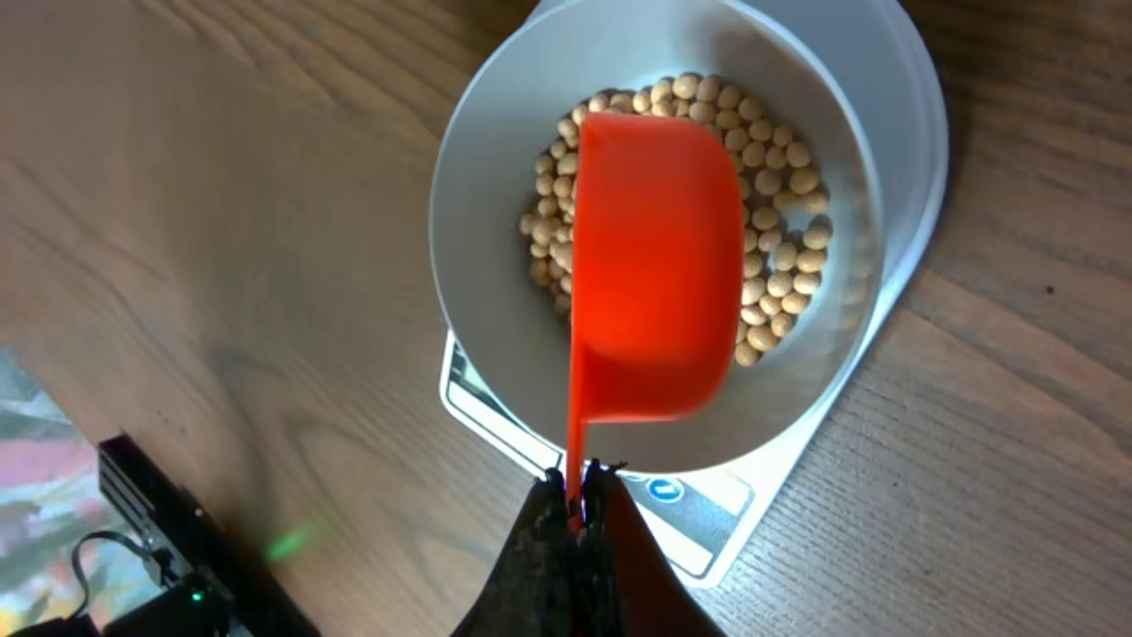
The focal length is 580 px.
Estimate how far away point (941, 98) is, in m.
0.155
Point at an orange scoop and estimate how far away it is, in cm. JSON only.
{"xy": [658, 227], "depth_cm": 10.1}
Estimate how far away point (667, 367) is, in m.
0.103
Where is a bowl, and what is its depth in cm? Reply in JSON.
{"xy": [598, 45], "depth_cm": 15.0}
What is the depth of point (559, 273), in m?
0.188
